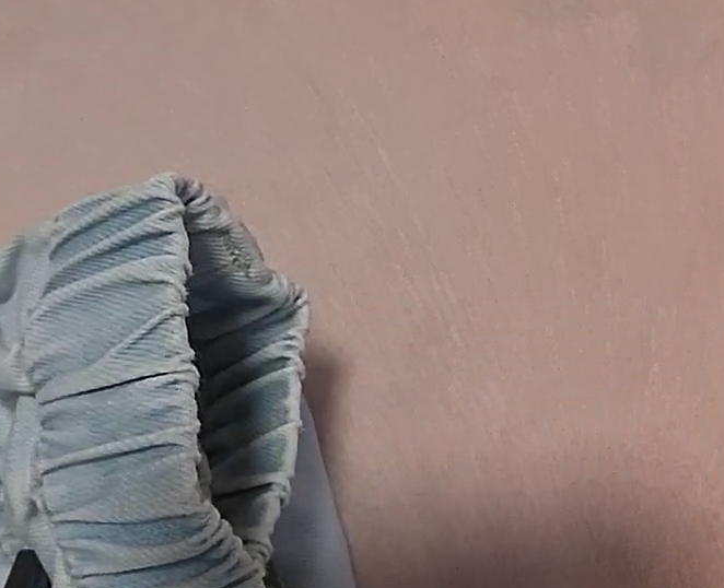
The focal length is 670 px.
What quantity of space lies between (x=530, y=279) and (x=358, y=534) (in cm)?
6.3

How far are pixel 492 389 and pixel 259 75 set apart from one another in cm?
11.7

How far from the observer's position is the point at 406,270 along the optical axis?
147 millimetres

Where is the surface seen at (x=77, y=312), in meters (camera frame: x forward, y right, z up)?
(0.092, -0.041, -0.002)

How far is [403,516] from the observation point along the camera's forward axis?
0.119 meters

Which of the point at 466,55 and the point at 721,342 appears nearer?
the point at 721,342

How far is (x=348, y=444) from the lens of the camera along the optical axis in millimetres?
128

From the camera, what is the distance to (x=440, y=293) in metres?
0.143

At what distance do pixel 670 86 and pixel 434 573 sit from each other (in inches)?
5.40

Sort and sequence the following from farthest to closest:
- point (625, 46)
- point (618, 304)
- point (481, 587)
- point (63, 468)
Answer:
point (625, 46) → point (618, 304) → point (481, 587) → point (63, 468)

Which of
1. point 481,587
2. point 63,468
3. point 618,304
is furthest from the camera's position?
point 618,304

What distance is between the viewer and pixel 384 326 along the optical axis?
0.461ft

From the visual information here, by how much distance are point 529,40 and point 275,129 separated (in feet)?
0.257

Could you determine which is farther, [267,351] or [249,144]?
[249,144]

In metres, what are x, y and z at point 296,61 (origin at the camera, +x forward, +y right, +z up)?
(0.193, -0.016, 0.069)

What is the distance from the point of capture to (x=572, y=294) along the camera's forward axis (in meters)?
0.138

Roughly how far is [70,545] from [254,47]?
16.5cm

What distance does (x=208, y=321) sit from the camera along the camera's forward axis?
11.2 cm

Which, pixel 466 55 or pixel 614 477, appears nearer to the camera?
pixel 614 477

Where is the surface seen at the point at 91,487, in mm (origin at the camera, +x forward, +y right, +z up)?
(83, -36, -26)

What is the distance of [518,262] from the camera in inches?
5.66

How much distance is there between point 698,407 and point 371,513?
0.224 feet

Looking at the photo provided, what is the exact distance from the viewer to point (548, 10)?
188 mm
